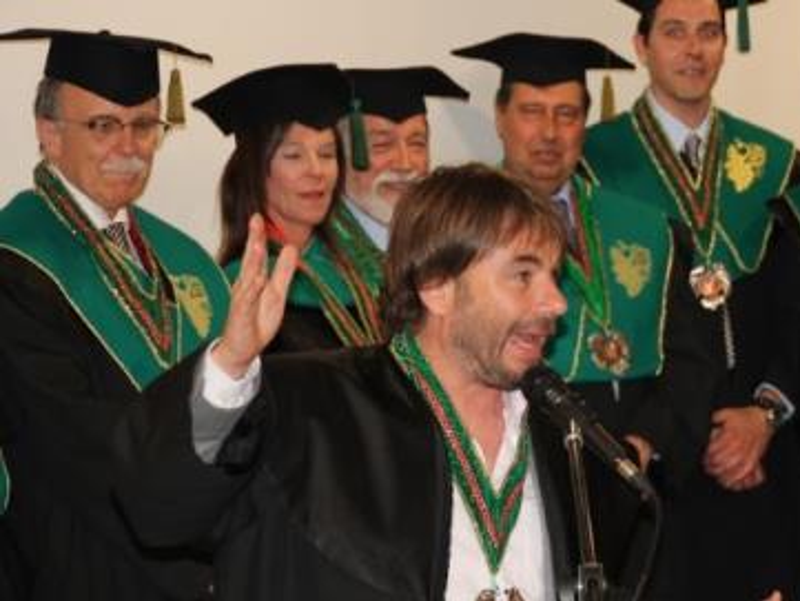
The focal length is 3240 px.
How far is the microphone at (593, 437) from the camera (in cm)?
491.2
